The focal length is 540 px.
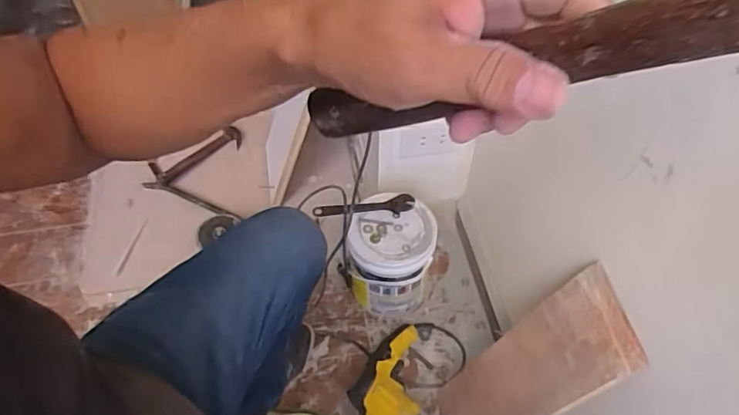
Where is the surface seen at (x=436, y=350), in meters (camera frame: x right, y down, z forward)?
(0.135, 0.287, 1.085)

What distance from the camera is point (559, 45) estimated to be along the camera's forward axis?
21.0cm

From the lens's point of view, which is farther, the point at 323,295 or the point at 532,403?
the point at 323,295

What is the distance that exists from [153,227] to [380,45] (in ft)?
3.872

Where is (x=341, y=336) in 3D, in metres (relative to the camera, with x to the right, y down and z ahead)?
(-0.057, 0.264, 1.106)

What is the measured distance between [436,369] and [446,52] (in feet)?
3.037

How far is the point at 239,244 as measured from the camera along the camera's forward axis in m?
0.674

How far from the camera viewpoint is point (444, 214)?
4.048 feet

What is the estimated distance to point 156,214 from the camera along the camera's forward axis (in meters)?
1.284

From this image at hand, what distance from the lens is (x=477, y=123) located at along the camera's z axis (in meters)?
0.266

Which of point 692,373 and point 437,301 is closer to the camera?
point 692,373

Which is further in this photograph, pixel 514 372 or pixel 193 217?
pixel 193 217

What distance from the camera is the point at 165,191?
1.296m

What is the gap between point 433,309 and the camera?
1132mm

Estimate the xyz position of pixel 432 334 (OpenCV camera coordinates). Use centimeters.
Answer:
(12.7, 25.6, 109.4)

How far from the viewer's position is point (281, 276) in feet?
2.183

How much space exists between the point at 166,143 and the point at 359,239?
66.1cm

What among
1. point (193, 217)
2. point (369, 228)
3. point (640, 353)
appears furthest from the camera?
point (193, 217)

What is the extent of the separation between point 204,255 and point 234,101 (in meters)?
0.396

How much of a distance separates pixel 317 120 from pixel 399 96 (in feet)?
0.466

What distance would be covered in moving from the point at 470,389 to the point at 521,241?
0.367 meters

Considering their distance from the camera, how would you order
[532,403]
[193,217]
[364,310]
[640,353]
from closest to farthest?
1. [640,353]
2. [532,403]
3. [364,310]
4. [193,217]

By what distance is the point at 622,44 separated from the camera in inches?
7.50
